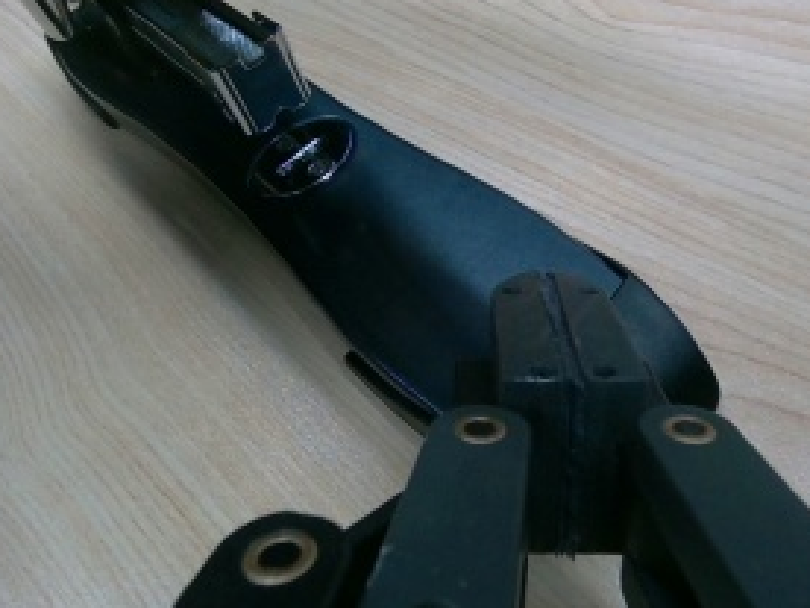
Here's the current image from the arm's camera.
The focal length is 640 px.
distance from camera to the small round metal fitting (m): 0.16
the small round metal fitting real-world length (m): 0.03
